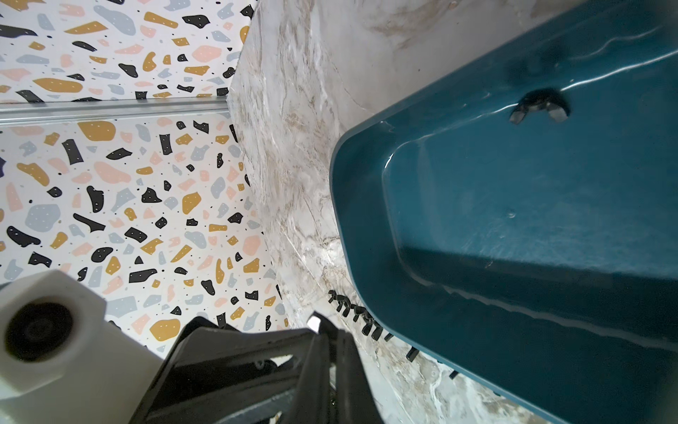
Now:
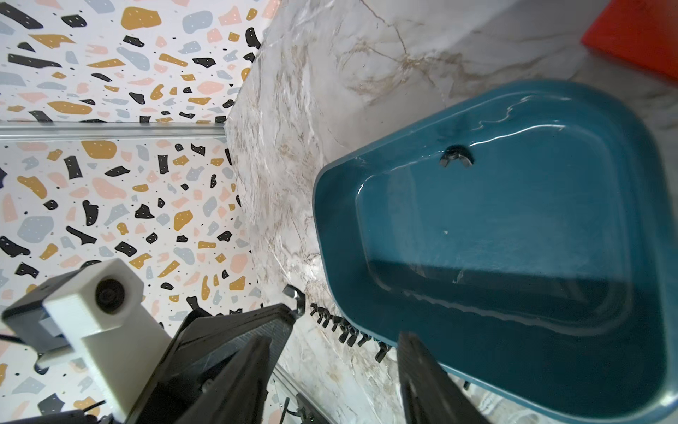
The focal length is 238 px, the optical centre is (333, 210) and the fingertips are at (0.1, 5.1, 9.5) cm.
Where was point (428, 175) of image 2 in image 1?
[487, 137]
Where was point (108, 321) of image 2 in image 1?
[34, 376]
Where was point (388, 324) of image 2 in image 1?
[424, 328]
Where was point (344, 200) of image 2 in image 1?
[368, 176]
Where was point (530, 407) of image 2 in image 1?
out of view
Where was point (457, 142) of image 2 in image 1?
[545, 84]
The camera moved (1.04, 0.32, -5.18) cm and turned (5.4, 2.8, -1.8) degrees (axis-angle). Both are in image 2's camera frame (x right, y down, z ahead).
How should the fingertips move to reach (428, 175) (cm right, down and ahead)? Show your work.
Same point in image 1: (487, 137)
Lens distortion: small
With the camera's turn undone = (487, 137) rotated by (-5.4, -2.8, 1.8) degrees = (470, 167)
Shift in x = 470 - 428 = 42 px
Pixels from centre = 470 - 333 = 137 px
Depth = (focal length * move right - pixels from centre * move ahead) / shift = (238 * 1.04 - 137 * (-5.18)) / 42 = (247.52 - (-709.66)) / 42 = 957.18 / 42 = 22.8 cm
Right of the camera ~ 9.0 cm
Down from the camera ~ -3.1 cm
Offset = (right, down, depth) - fingertips = (9.0, -3.1, 22.8) - (0.1, 5.1, 9.5) = (8.9, -8.2, 13.3) cm
Would the fingertips close on that exact spot? no
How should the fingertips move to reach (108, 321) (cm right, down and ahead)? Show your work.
Same point in image 1: (34, 376)
Lens distortion: small
With the camera's turn undone = (34, 376) rotated by (-5.4, -2.8, 1.8) degrees = (-30, 414)
Shift in x = -30 - 108 = -138 px
Pixels from centre = -30 - 333 = -363 px
Depth = (focal length * move right - pixels from centre * move ahead) / shift = (238 * 1.04 - (-363) * (-5.18)) / (-138) = (247.52 - 1880.34) / (-138) = -1632.82 / (-138) = 11.8 cm
Right of the camera ~ -11.2 cm
Down from the camera ~ 5.2 cm
Offset = (right, down, depth) - fingertips = (-11.2, 5.2, 11.8) - (0.1, 5.1, 9.5) = (-11.3, 0.1, 2.3) cm
Would the fingertips close on that exact spot? no
